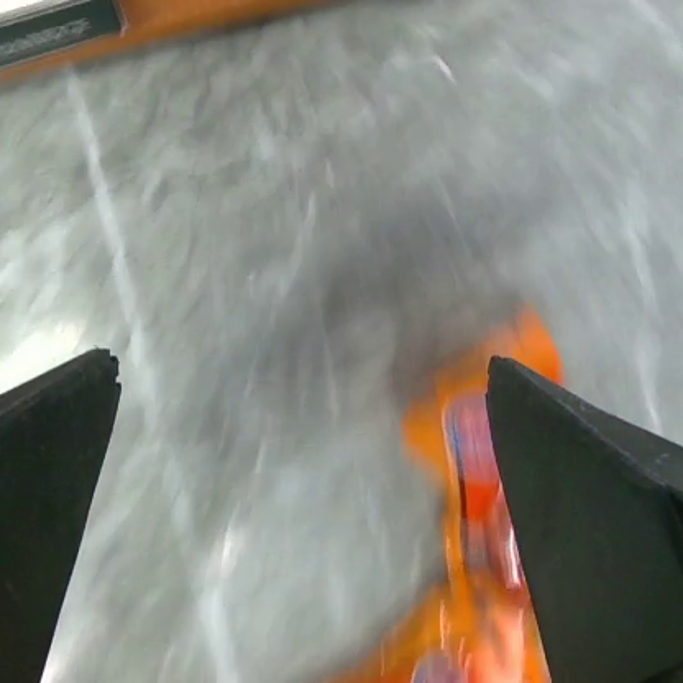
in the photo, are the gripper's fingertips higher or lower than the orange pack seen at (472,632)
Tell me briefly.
The gripper's fingertips are higher in the photo.
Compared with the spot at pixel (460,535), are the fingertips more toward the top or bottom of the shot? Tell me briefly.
The fingertips are nearer the top of the shot than the spot at pixel (460,535).
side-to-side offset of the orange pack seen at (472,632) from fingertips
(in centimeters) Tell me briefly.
It's 7 centimeters to the right.
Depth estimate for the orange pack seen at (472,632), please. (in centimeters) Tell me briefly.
Roughly 26 centimeters from the viewpoint.
